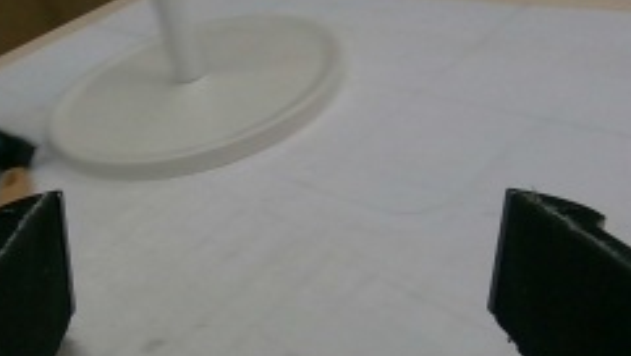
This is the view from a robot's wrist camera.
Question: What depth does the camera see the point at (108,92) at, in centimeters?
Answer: 39.9cm.

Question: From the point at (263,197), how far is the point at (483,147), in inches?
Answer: 4.3in.

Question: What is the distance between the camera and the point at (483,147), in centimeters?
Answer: 29.2cm.

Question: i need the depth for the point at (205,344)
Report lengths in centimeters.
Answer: 21.5cm.

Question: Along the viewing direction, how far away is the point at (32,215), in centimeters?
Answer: 8.2cm.

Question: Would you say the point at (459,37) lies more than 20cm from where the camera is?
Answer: Yes.

